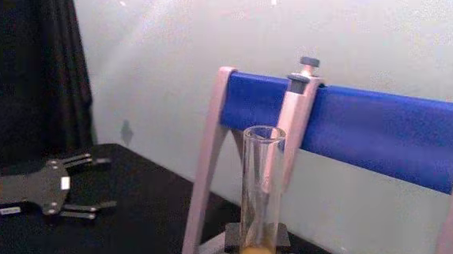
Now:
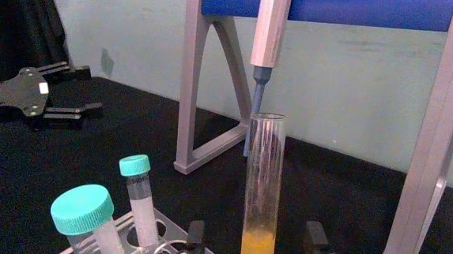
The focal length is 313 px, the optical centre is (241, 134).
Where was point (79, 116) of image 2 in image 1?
[94, 215]
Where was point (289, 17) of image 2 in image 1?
[302, 147]
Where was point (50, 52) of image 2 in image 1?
[76, 117]
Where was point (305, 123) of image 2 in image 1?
[314, 225]
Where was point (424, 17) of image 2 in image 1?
[429, 176]
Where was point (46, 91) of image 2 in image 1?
[66, 187]
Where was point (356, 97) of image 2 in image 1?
[365, 210]
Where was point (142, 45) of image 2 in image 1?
[163, 124]
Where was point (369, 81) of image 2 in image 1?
[378, 197]
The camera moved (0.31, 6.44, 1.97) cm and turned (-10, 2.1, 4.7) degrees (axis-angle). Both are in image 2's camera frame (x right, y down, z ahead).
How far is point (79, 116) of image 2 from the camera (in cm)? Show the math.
Same point in image 1: (94, 215)
Lens distortion: small
With the camera's turn undone = (94, 215) rotated by (10, -2.1, -4.7) degrees = (90, 172)
Disparity in y = 172 - 116 = 56 px
Pixels from centre = 172 - 134 = 38 px
Depth = (focal length * move down - pixels from centre * move ahead) / disparity = (313 * 6.44 - 38 * 1.97) / 56 = (2015.72 - 74.86) / 56 = 1940.86 / 56 = 34.7 cm
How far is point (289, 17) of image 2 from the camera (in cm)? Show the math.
Same point in image 1: (302, 147)
Lens distortion: small
With the camera's turn undone = (302, 147) rotated by (10, -2.1, -4.7) degrees = (289, 88)
Disparity in y = 88 - 17 = 71 px
Pixels from centre = 88 - 134 = -46 px
Depth = (focal length * move down - pixels from centre * move ahead) / disparity = (313 * 6.44 - (-46) * 1.97) / 71 = (2015.72 - (-90.62)) / 71 = 2106.34 / 71 = 29.7 cm
